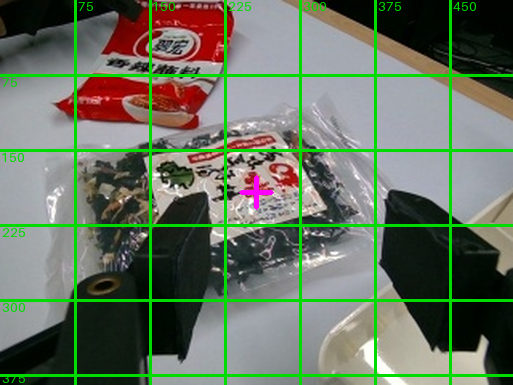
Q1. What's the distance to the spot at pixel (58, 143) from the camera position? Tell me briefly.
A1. 13.5 inches, roughly.

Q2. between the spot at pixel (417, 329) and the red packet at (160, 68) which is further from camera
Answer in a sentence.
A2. I'd go with the red packet at (160, 68).

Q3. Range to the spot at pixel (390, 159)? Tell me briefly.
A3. 12.9 inches from the camera.

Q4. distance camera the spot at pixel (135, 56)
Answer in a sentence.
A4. The depth is 16.9 inches.

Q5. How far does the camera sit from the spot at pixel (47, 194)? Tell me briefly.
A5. Estimated at 11.8 inches.

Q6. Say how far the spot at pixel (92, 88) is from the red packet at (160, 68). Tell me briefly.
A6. Roughly 3.3 inches in a straight line.

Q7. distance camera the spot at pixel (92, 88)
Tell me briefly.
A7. 14.5 inches from the camera.

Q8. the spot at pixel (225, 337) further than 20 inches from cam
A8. Nope.

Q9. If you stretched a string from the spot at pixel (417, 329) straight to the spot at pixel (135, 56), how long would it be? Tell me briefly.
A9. About 16.3 inches, straight-line.

